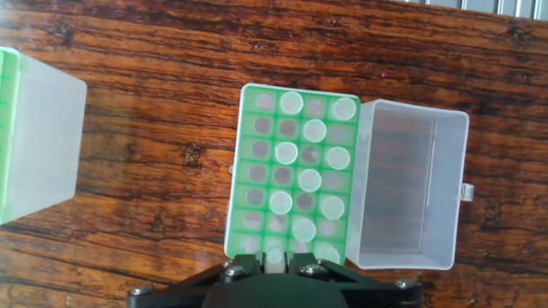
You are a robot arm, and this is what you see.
1. How far away does the spot at [478, 160] sit from the point where this was shot? I need it in centimeters.
42.6 cm
2. how far the spot at [478, 160] from the spot at [193, 266]
I need it in centimeters.
31.5 cm
3. The spot at [463, 211] — depth? I need it in centimeters.
42.7 cm
4. From the spot at [429, 300], how far is the spot at [62, 280]? I need it in centimeters.
37.4 cm
